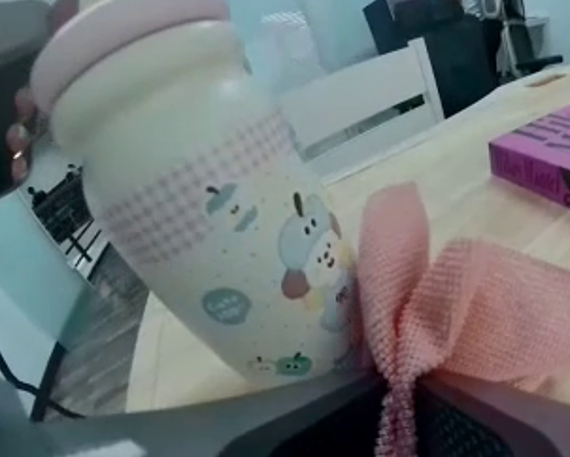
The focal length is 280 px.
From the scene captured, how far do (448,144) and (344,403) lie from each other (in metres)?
0.307

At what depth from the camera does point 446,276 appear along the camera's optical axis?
0.089m

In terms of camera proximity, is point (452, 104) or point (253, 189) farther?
point (452, 104)

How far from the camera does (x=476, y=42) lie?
95.8 cm

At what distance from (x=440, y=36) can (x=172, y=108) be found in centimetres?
147.8

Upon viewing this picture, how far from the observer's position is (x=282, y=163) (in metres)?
0.088

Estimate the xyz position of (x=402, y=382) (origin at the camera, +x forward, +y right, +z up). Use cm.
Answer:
(8.6, 3.7, -5.5)

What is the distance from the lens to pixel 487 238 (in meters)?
0.149

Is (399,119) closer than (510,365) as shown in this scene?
No

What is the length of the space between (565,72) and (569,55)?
3.105 metres

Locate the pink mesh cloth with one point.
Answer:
(455,306)

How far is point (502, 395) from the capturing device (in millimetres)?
58

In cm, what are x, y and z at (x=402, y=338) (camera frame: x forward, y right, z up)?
(9.3, 4.0, -4.1)

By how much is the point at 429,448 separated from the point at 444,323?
0.046 meters

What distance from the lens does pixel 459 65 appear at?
1.021 metres

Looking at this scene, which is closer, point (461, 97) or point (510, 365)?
point (510, 365)

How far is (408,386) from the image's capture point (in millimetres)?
85

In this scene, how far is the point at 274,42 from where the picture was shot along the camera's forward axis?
239.0 centimetres
